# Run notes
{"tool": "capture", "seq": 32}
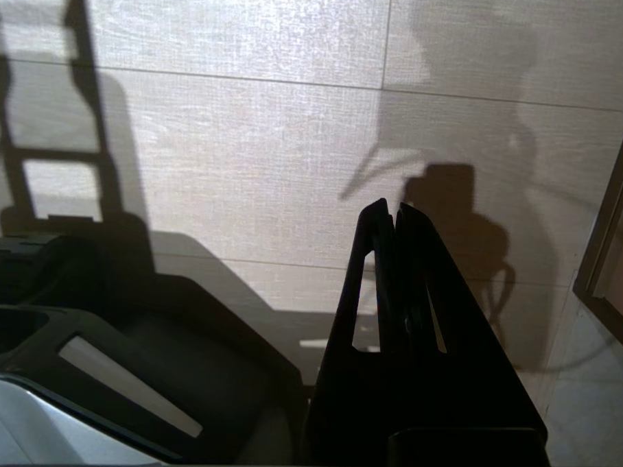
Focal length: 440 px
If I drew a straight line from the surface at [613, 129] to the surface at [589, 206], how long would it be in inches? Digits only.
3.2

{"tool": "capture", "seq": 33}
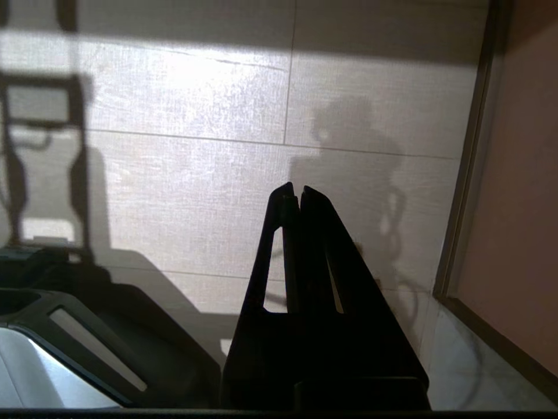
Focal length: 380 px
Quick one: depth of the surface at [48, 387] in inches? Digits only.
12.3

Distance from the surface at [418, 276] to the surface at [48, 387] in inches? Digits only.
18.5

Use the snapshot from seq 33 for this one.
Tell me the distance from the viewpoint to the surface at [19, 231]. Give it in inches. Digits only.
21.1

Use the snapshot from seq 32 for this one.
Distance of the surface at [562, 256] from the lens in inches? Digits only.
18.3

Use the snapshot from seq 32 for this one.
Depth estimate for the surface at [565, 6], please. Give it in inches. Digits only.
14.8

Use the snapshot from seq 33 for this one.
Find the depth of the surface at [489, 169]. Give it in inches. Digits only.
18.7

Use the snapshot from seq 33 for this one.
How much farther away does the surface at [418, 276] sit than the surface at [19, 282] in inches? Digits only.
5.1

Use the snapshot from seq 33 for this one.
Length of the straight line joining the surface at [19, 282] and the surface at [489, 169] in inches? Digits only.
22.9

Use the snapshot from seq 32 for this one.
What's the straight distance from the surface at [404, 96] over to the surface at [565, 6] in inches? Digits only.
6.4

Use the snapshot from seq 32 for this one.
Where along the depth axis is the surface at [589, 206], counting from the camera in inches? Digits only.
17.3

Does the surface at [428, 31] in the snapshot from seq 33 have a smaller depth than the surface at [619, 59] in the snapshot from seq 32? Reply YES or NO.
NO

